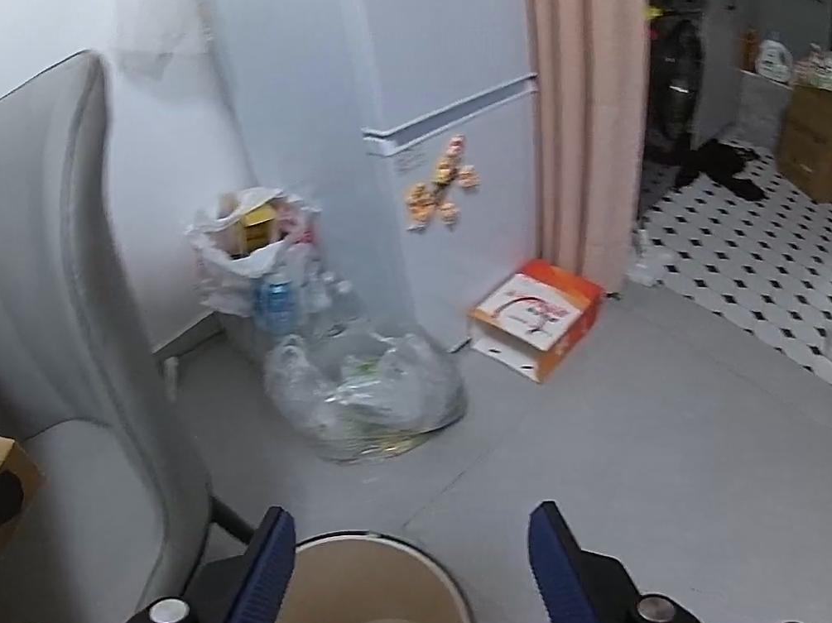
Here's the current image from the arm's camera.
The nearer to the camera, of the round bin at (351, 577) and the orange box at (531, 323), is the round bin.
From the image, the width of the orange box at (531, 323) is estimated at 9.2 in.
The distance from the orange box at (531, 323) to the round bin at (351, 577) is 29.0 in.
